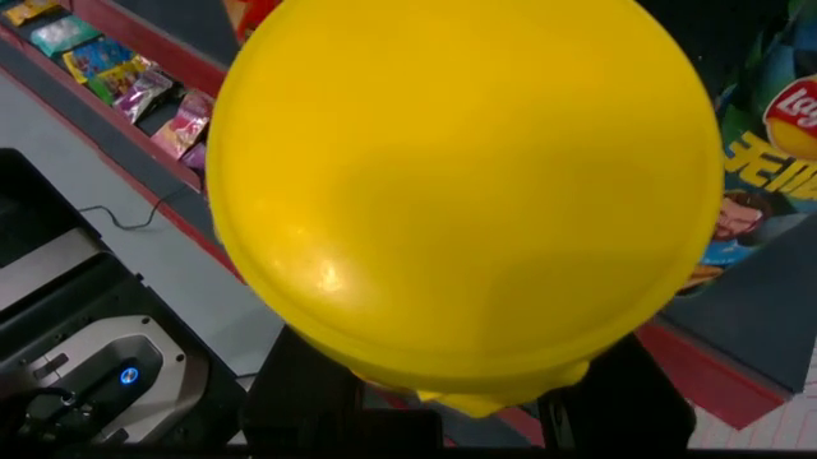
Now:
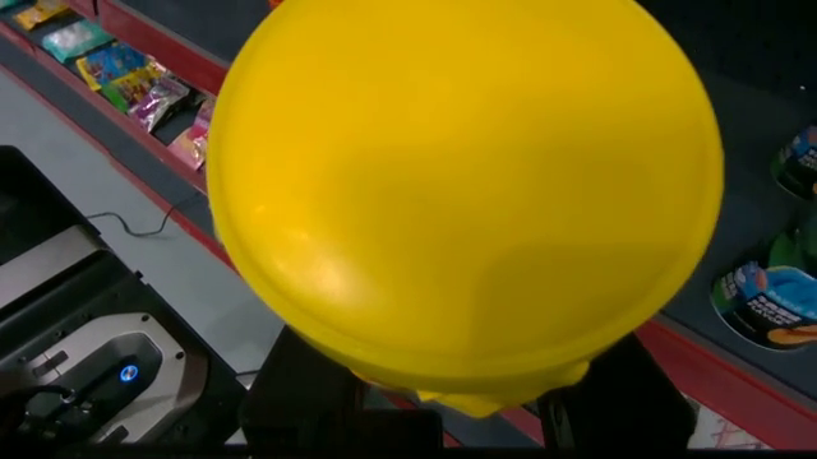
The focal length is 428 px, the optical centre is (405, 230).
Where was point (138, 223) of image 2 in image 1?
[126, 216]
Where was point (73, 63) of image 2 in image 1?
[60, 57]
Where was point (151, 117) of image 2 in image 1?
[135, 109]
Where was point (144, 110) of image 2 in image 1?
[129, 102]
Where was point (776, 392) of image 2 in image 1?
[667, 332]
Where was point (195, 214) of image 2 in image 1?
[183, 207]
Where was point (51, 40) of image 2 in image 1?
[39, 35]
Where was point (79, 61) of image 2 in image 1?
[66, 55]
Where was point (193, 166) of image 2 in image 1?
[175, 156]
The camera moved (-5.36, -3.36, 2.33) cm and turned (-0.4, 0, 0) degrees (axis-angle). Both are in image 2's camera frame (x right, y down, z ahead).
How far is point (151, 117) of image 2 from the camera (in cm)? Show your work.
Match in image 1: (135, 109)
Lens distortion: small
Without the rotation = (135, 109) rotated by (0.4, 0, 0) degrees = (134, 106)
Shift in x = 134 − 151 = -17 px
Pixels from centre = 134 − 405 = -271 px
Depth = (focal length × move right − pixels from centre × move ahead) ÷ shift = (428 × (-5.36) − (-271) × 2.33) ÷ (-17) = (-2294.08 − (-631.43)) ÷ (-17) = -1662.65 ÷ (-17) = 97.8 cm
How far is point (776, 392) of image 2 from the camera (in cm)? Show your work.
Match in image 1: (667, 332)
Lens distortion: small
Without the rotation = (667, 332) rotated by (0.4, 0, 0) degrees = (667, 329)
Shift in x = 667 − 776 = -109 px
Pixels from centre = 667 − 405 = 262 px
Depth = (focal length × move right − pixels from centre × move ahead) ÷ shift = (428 × (-5.36) − 262 × 2.33) ÷ (-109) = (-2294.08 − 610.46) ÷ (-109) = -2904.54 ÷ (-109) = 26.6 cm
